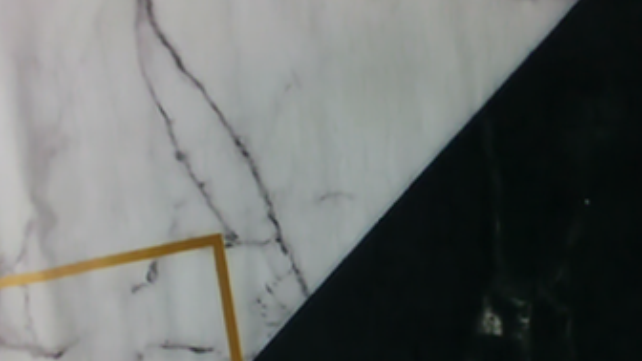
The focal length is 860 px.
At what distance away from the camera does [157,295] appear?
0.419m

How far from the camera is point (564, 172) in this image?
1.354 feet

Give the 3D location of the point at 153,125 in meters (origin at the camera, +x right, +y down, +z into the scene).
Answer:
(-0.079, -0.026, 0.414)

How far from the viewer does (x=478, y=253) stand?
1.364 ft

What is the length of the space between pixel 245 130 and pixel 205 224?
4.9 cm

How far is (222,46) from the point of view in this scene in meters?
0.411

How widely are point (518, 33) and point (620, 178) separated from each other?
0.085 m

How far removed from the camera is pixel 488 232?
0.415 meters

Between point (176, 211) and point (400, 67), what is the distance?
0.415 ft

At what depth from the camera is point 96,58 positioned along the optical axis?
411 mm

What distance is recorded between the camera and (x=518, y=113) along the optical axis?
0.411 m

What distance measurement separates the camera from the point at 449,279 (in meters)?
0.417

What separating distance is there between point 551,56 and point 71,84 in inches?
8.88

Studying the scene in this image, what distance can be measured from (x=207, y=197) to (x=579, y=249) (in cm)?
18.2

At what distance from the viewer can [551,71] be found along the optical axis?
0.410 meters

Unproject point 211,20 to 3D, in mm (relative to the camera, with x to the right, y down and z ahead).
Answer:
(-51, -74, 410)

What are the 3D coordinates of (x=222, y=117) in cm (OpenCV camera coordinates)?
(-4.6, -3.0, 41.3)

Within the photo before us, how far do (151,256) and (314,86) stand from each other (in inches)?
4.45
